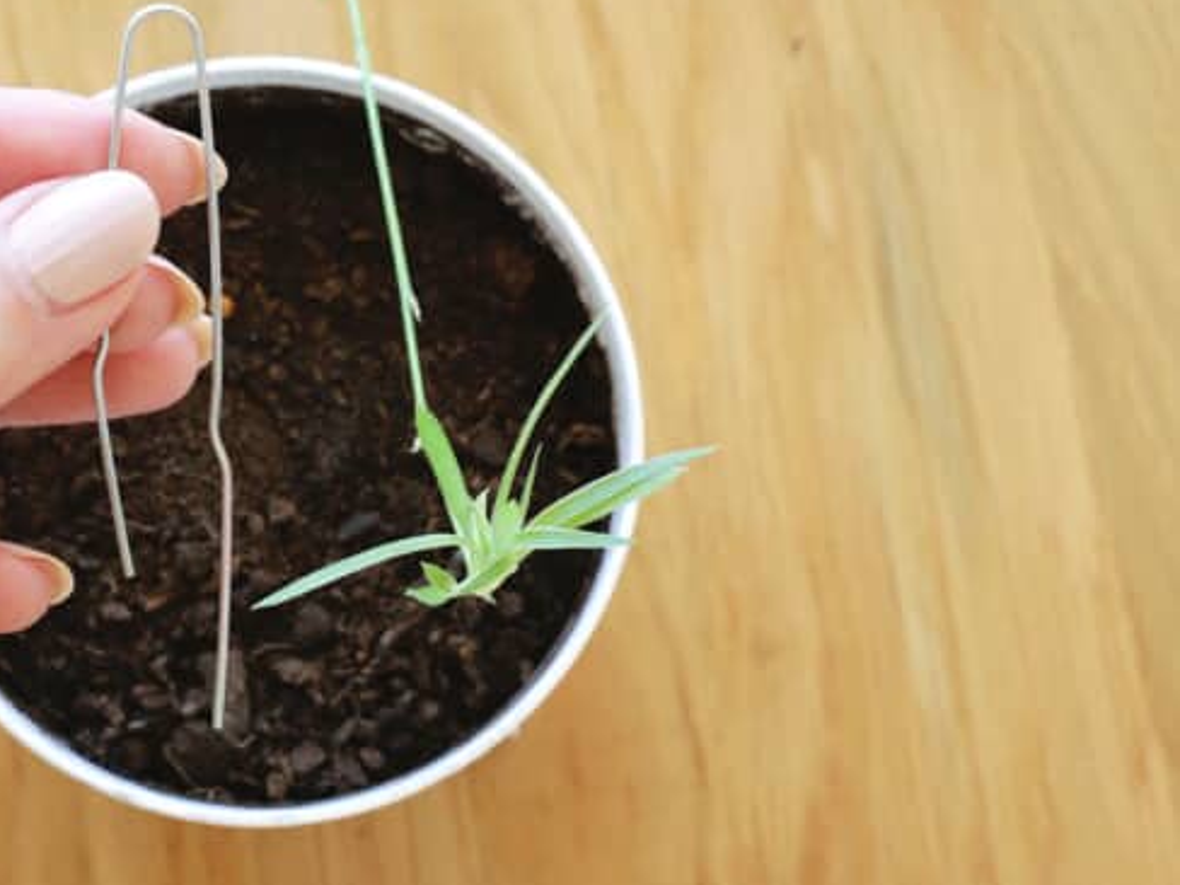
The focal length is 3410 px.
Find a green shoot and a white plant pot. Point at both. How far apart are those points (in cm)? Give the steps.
Green shoot: pixel (504, 516), depth ≈ 41.5 cm
White plant pot: pixel (598, 583), depth ≈ 45.5 cm
Difference across the image ≈ 2.0 cm
Depth difference = 45.5 - 41.5 = 4.0 cm
Distance = √(difference across the image² + depth difference²) = √(2.0² + 4.0²) = 4.5 cm
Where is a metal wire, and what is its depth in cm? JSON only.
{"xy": [216, 334], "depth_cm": 43.7}
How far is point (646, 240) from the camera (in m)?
0.526
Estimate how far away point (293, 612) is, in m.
0.478
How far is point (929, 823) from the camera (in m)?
0.517
